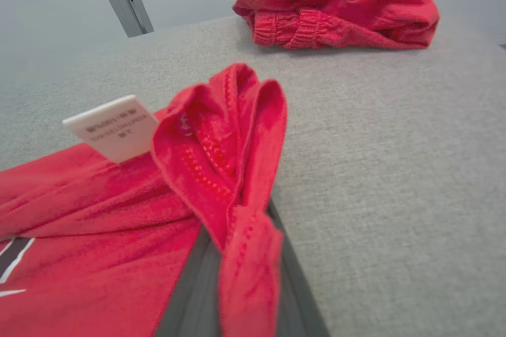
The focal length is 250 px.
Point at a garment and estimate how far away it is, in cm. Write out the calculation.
Location: (300, 15)
Edge pixels: (241, 15), (438, 15)
Span in the image = 438 - 241 = 197 px
Physical span ≈ 15.5 cm
Distance from the camera = focal length * physical span / span in the image = 250 * 15.5 / 197 = 19.7 cm
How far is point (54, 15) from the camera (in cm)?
52.7
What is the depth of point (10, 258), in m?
0.116
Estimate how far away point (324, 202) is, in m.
0.134
